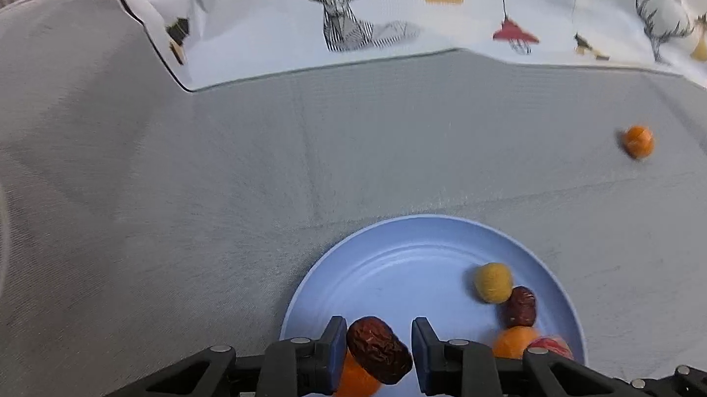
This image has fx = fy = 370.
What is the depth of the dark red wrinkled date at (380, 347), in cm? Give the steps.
True span ~ 1.7 cm
Edges: (360, 365), (395, 335)
Span in pixels = sqrt((395 - 360)**2 + (365 - 335)**2) = 46 px
Depth = focal length * true span / span in pixels = 370 * 1.7 / 46 = 13.7 cm
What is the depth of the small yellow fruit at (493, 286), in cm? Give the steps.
True span ~ 2.7 cm
Edges: (493, 262), (493, 303)
Span in pixels = 303 - 262 = 41 px
Depth = focal length * true span / span in pixels = 370 * 2.7 / 41 = 24.4 cm
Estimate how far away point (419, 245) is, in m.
0.256
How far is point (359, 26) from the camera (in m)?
0.405
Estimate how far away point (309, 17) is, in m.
0.398
